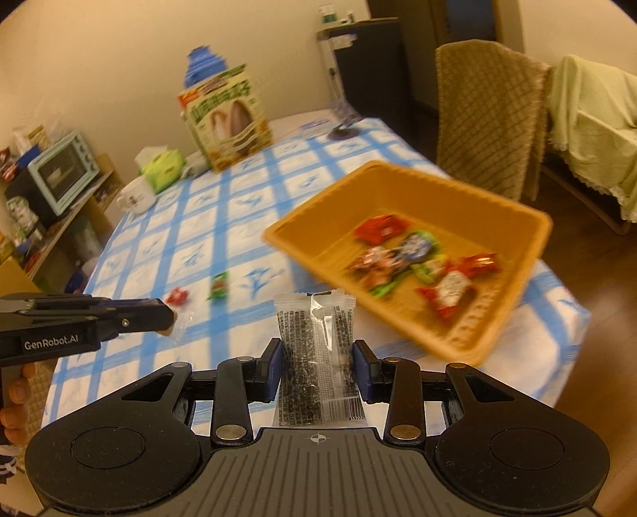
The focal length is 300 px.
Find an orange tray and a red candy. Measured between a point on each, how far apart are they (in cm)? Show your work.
Orange tray: pixel (469, 219), depth ≈ 33.1 cm
Red candy: pixel (377, 230), depth ≈ 36.9 cm
Difference in the image plane ≈ 11.4 cm
Depth difference = 36.9 - 33.1 = 3.8 cm
Straight-line distance = √(difference in the image plane² + depth difference²) = √(11.4² + 3.8²) = 12.0 cm
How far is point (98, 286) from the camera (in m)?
0.519
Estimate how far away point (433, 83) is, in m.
2.321
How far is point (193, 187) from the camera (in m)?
0.714
